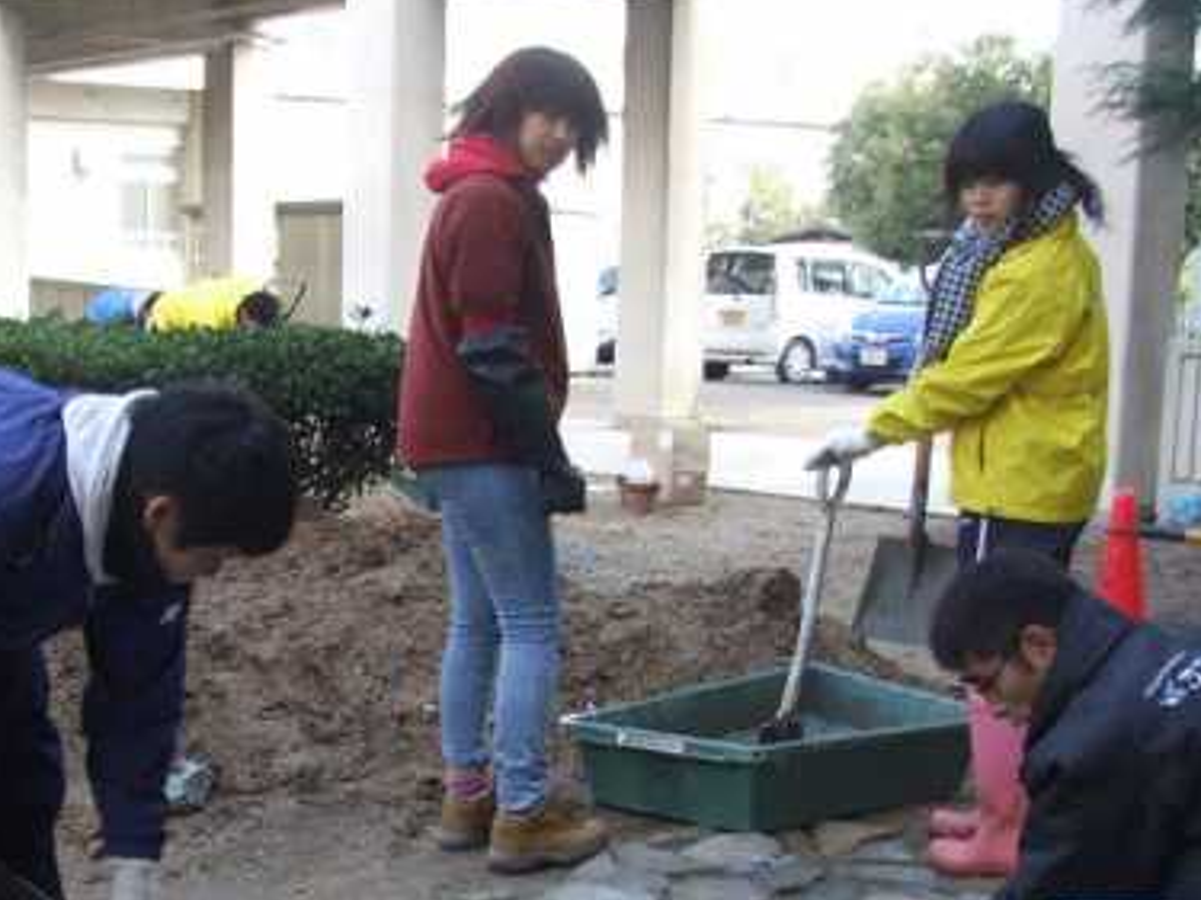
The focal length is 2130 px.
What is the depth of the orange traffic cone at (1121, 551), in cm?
541.0
